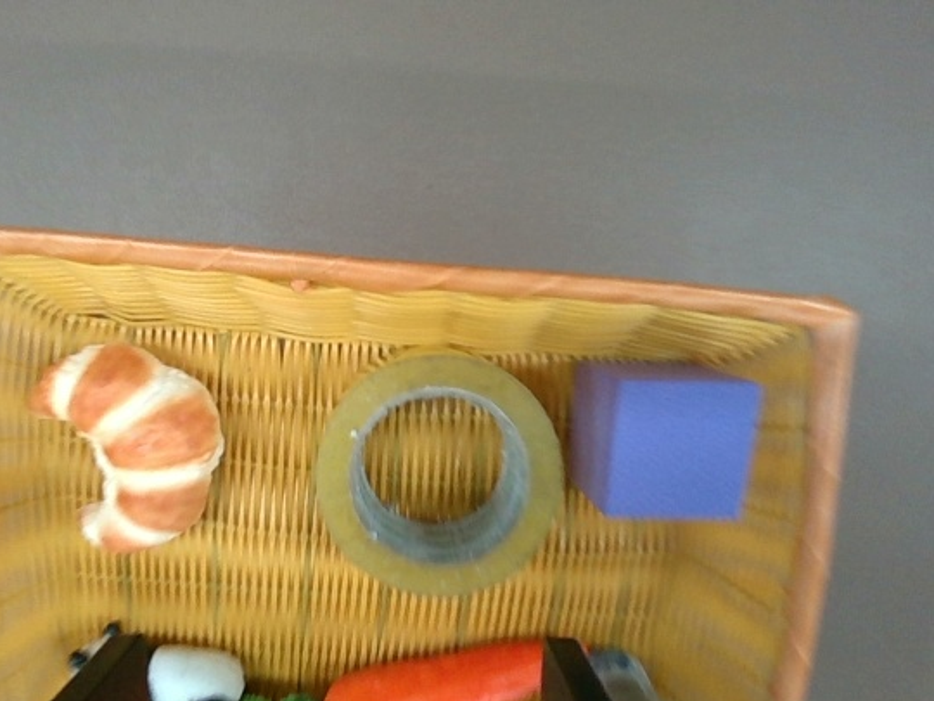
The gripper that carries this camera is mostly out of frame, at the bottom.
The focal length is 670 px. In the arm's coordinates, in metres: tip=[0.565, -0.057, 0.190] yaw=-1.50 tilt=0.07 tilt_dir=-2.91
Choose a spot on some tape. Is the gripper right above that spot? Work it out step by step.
Tape: at (462, 554)
Where the gripper would land: (359, 509)
Gap right in the image ≈ 0.048 m
Gap up in the image ≈ -0.024 m
Image right, in the arm's axes = (cos(yaw), sin(yaw)) = (cos(-1.50), sin(-1.50)) = (0.071, -0.997)
Image up, in the arm's axes = (-sin(yaw), cos(yaw)) = (0.997, 0.071)
Move = gap right × image right + gap up × image up = 0.048 × (0.071, -0.997) + (-0.024) × (0.997, 0.071) = (-0.021, -0.050) m
Target = tip + move = (0.565, -0.057) + (-0.021, -0.050) = (0.544, -0.107) m
Length of the move = √((-0.021)² + (-0.050)²) = 0.054 m
Lined up (within 0.02 m)? 0.054 ≥ 0.02, so no
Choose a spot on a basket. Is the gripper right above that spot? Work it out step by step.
Basket: at (713, 601)
Where the gripper would land: (359, 509)
Gap right in the image ≈ 0.178 m
Gap up in the image ≈ -0.060 m
Image right, in the arm's axes = (cos(yaw), sin(yaw)) = (cos(-1.50), sin(-1.50)) = (0.071, -0.997)
Image up, in the arm's axes = (-sin(yaw), cos(yaw)) = (0.997, 0.071)
Move = gap right × image right + gap up × image up = 0.178 × (0.071, -0.997) + (-0.060) × (0.997, 0.071) = (-0.047, -0.182) m
Target = tip + move = (0.565, -0.057) + (-0.047, -0.182) = (0.518, -0.239) m
Length of the move = √((-0.047)² + (-0.182)²) = 0.188 m
Lined up (within 0.02 m)? 0.188 ≥ 0.02, so no
